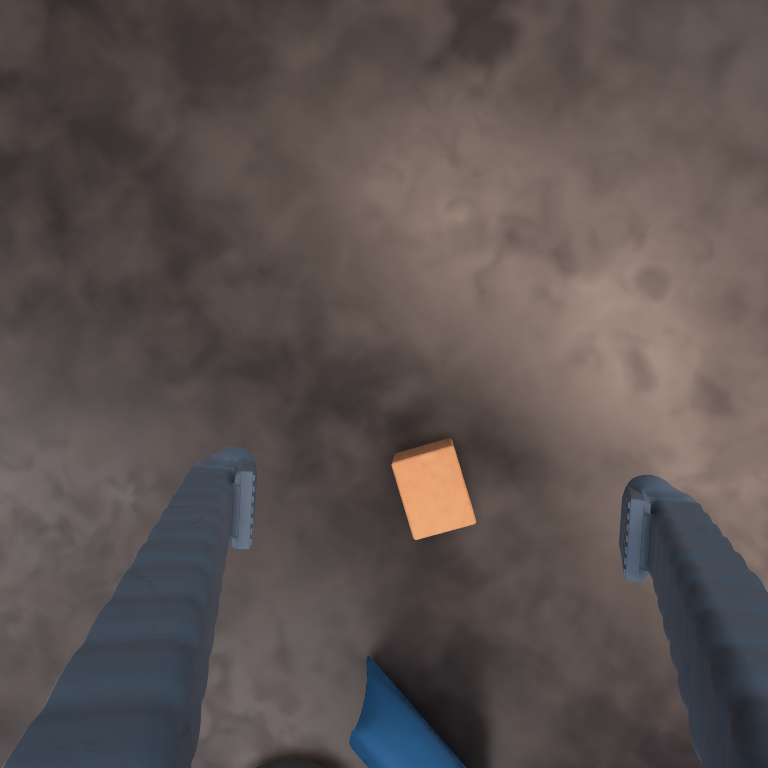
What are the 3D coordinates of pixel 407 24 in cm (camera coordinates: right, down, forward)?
(1.6, -23.8, 36.1)

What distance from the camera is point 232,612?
1.256 feet

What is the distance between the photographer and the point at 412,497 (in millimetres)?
332

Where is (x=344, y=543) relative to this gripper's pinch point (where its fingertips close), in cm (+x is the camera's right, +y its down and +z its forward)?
(-5.4, 4.5, 8.0)

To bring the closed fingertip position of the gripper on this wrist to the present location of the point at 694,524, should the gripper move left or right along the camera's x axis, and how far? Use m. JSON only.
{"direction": "right", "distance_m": 0.095}

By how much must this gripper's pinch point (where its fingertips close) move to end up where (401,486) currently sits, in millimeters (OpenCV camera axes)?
(-16, -2, 37)

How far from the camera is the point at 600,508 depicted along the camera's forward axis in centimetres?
36.0

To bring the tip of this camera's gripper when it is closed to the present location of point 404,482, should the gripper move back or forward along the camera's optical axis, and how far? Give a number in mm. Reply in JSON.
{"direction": "forward", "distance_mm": 37}

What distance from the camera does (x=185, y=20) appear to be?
0.37 m

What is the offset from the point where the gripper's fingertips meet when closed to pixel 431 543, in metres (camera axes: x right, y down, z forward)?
(0.005, 0.043, 0.075)

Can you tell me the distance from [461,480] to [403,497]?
0.04m

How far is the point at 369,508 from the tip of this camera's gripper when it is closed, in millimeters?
88

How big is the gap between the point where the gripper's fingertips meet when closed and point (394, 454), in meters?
0.08

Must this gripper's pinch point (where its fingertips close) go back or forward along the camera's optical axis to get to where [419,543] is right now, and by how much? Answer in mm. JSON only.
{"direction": "forward", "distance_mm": 76}

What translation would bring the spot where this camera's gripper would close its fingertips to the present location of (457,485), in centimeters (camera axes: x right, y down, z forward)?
(1.8, -0.3, 3.4)

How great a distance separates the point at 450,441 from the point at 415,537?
6.3cm

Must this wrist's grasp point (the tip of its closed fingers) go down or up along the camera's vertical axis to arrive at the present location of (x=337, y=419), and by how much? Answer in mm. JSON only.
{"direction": "up", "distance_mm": 40}

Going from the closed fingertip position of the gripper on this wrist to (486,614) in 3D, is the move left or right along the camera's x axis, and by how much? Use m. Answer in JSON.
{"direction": "right", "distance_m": 0.042}

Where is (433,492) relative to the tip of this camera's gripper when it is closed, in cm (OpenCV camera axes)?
(0.3, 0.1, 3.6)

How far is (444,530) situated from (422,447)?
56mm
